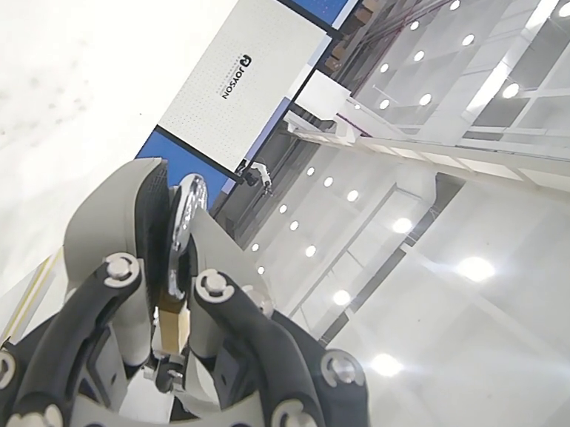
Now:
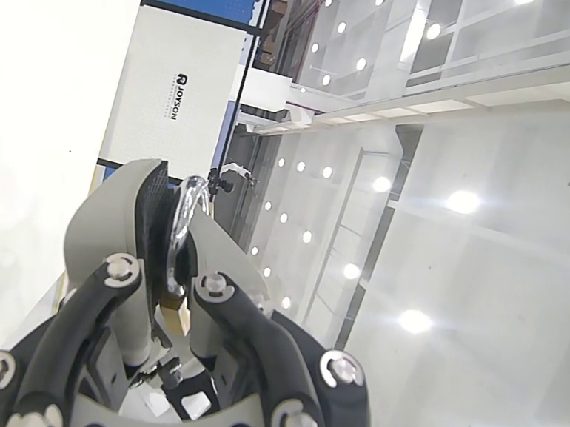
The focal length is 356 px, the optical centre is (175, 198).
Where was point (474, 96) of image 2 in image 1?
[528, 170]
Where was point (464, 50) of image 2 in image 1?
[534, 120]
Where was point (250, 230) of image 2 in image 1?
[257, 226]
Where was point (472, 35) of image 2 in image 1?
[548, 107]
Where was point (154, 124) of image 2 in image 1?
[205, 98]
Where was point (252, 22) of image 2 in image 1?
[334, 24]
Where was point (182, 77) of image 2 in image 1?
[246, 58]
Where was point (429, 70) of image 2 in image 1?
[492, 128]
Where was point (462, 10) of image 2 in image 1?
[547, 79]
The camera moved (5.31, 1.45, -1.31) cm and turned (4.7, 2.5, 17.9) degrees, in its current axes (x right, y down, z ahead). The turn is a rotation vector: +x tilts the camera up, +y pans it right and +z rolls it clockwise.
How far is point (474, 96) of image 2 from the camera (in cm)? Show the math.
Match in image 1: (528, 170)
Lens distortion: too large to triangulate
Depth by eye: about 523.8 cm
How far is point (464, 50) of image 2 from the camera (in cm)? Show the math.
Match in image 1: (534, 120)
Lens distortion: too large to triangulate
Depth by eye: about 570.1 cm
